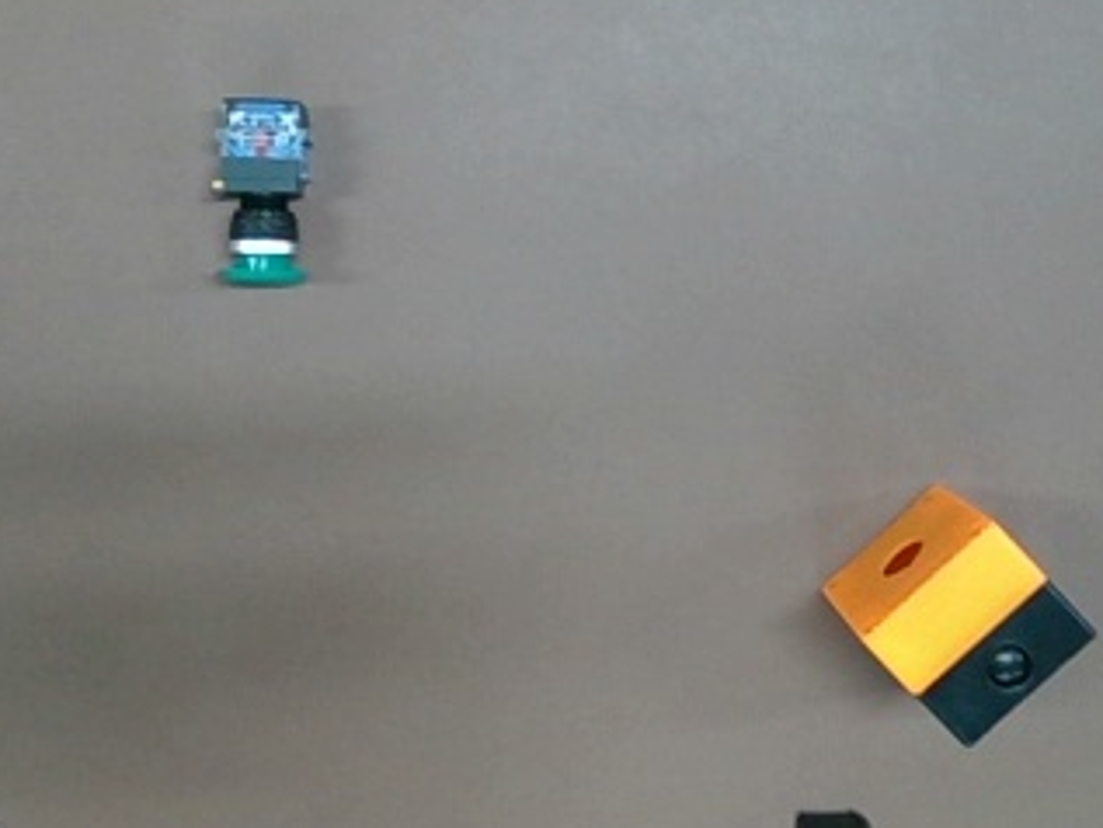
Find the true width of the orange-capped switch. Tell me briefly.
88mm wide.

